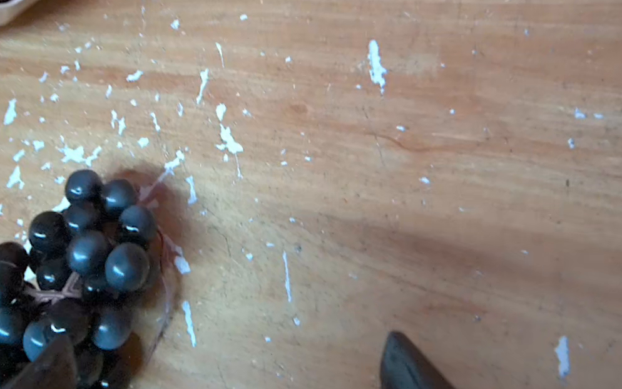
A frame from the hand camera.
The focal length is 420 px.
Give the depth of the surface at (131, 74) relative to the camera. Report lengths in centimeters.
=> 26.4
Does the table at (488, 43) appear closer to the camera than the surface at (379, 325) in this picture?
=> no
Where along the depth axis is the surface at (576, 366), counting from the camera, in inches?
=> 7.3
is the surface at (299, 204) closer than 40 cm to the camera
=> yes
